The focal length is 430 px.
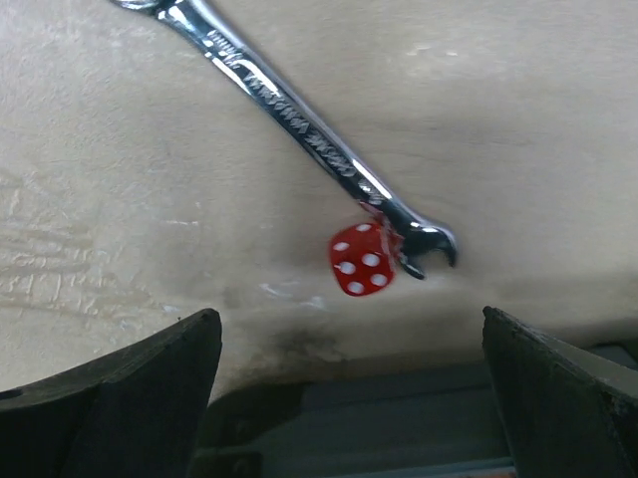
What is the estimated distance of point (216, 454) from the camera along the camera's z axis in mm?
142

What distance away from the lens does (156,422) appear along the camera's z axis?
0.336 ft

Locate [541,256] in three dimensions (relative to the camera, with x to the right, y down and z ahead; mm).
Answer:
(78, 6, 146)

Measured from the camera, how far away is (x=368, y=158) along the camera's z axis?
0.436ft

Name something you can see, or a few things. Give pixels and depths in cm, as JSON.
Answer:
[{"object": "steel wrench", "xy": [305, 128], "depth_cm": 12.7}, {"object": "red die", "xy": [362, 259], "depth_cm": 13.1}]

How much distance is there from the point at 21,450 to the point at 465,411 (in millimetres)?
121

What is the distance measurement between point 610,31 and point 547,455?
113 millimetres

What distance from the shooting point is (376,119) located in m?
0.127

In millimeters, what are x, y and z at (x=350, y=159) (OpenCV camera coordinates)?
(10, -24, 132)

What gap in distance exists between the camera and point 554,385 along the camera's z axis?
0.091 meters

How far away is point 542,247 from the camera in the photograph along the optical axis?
0.472 ft

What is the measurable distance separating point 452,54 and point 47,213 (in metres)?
0.135

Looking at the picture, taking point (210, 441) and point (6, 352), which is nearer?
point (210, 441)

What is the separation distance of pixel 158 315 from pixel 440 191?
11.1 cm

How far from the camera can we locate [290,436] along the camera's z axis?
0.144 m

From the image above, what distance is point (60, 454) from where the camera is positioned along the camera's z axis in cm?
7.1

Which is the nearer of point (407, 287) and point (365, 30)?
point (365, 30)

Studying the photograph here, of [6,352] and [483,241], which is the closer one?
[483,241]
